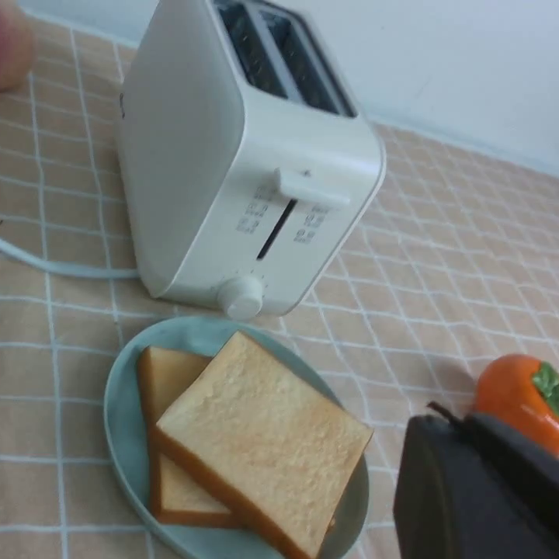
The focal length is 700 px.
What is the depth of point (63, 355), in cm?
45.0
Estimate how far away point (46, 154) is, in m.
0.585
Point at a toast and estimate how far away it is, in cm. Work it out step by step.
Pixel: (265, 443)
Endpoints: (193, 383), (338, 501)
Apparent size = √((338 - 193)² + (501 - 383)²) = 187 px
Real size ≈ 10.7 cm
Depth = focal length × real size / apparent size = 700 × 10.7 / 187 = 40.1 cm
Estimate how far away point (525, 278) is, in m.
0.815
